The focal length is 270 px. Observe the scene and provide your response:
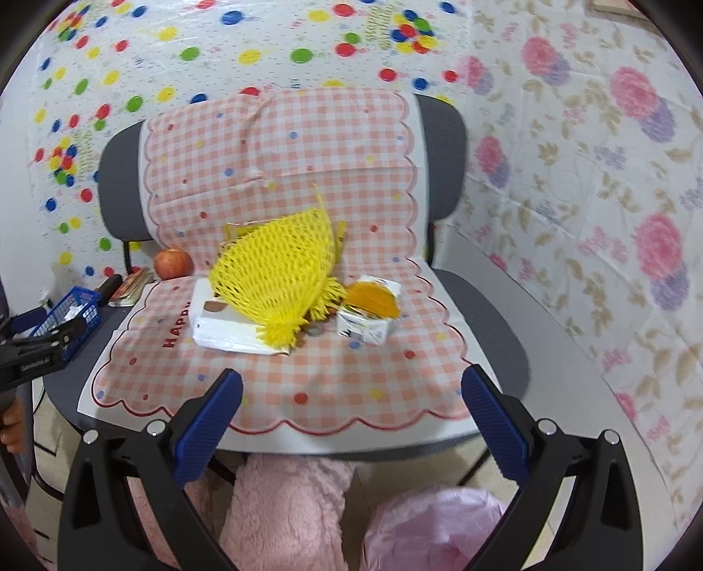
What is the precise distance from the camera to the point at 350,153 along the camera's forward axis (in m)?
0.443

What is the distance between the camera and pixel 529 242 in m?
0.528

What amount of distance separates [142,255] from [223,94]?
501mm

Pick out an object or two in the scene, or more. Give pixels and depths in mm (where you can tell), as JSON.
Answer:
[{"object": "yellow foam net", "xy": [281, 268]}, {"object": "carton", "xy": [369, 316], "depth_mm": 347}, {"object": "white box", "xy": [229, 330], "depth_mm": 312}]

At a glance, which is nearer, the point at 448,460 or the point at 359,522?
the point at 359,522

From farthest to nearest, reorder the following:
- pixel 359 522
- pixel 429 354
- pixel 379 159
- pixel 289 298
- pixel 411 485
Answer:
pixel 411 485 → pixel 359 522 → pixel 379 159 → pixel 429 354 → pixel 289 298

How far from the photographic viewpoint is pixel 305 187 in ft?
1.509

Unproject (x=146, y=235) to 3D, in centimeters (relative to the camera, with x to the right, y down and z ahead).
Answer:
(-45.3, -13.6, 46.2)

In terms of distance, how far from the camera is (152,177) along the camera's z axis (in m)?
0.404

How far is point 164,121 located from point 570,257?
0.888 m

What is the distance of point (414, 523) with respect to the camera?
0.327 metres

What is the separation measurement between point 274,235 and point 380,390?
0.234 metres

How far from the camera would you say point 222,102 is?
0.373m

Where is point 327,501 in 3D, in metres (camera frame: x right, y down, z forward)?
(-0.027, 0.247, 0.257)

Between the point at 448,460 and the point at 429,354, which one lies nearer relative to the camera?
the point at 429,354

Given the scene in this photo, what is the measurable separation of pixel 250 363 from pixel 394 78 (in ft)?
2.349

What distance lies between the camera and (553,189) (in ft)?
1.387

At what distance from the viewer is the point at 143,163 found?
39.0cm
